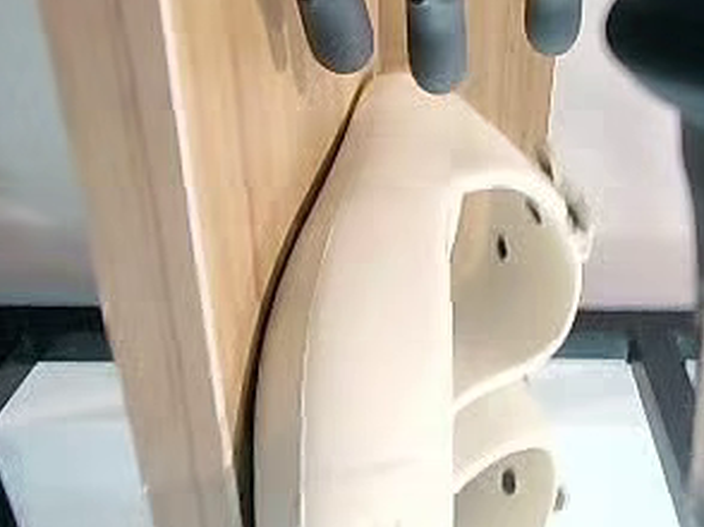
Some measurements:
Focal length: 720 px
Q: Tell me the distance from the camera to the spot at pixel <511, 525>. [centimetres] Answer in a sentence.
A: The spot at pixel <511, 525> is at a depth of 25.2 centimeters.
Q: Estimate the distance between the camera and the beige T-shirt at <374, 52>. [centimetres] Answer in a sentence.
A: I can't see the beige T-shirt here.
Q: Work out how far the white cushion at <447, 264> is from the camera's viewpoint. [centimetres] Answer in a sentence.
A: I don't see the white cushion anywhere in the frame.
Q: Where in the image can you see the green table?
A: I can't find the green table in this picture.
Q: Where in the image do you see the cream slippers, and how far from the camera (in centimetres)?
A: <405, 463>, 10.6 centimeters
